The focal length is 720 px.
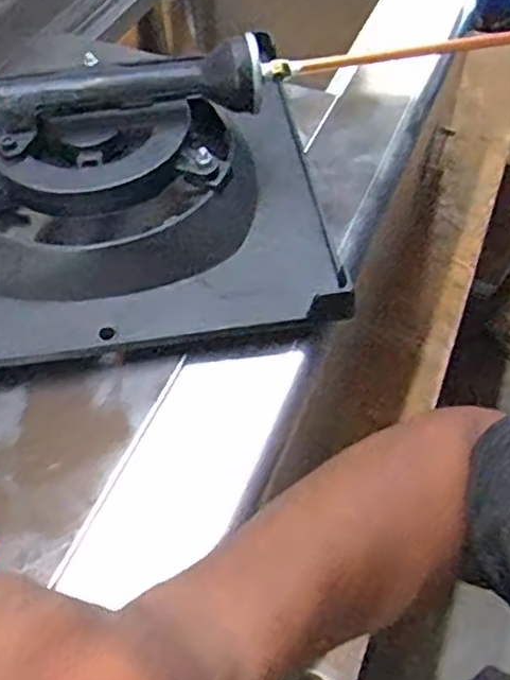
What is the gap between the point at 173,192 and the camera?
1.482 feet

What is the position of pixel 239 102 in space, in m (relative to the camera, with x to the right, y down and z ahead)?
(-0.010, -0.151, 0.443)

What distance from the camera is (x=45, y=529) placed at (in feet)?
1.214

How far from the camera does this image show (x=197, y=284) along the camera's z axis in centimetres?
45.1

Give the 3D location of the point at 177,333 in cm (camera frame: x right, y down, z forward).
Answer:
(-4.6, -0.4, 42.9)

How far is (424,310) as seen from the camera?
2.707 ft

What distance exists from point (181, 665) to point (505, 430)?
0.225 meters

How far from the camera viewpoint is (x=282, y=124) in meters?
0.525

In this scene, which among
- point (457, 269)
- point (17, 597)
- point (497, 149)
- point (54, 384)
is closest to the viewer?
point (17, 597)

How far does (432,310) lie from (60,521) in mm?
562

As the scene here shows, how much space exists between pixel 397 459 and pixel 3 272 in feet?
0.862

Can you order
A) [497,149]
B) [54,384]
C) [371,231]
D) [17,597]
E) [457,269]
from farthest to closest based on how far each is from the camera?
[497,149] → [457,269] → [371,231] → [54,384] → [17,597]

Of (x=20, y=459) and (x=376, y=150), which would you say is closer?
(x=20, y=459)

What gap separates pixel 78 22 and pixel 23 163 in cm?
60.1

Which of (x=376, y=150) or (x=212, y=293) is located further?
(x=376, y=150)

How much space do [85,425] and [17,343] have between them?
66mm

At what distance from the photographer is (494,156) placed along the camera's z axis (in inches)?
38.31

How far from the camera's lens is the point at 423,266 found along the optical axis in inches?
33.24

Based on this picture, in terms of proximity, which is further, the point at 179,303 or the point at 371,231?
the point at 371,231

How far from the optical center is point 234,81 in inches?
17.12

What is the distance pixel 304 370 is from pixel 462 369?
1426 millimetres

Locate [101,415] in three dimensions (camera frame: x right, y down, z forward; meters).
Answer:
(-0.088, 0.042, 0.414)

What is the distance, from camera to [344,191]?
20.51 inches
